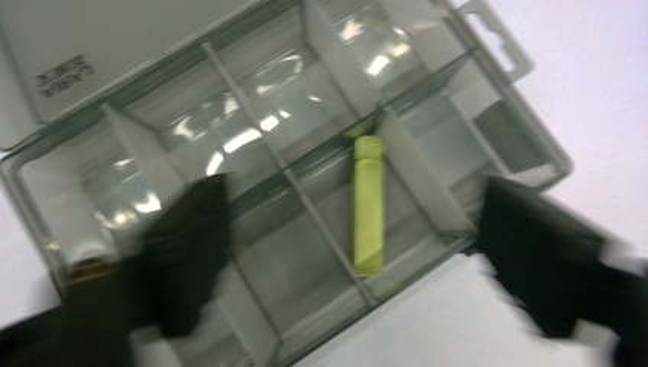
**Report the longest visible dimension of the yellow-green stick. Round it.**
7 centimeters.

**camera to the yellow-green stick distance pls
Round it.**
16 centimeters.

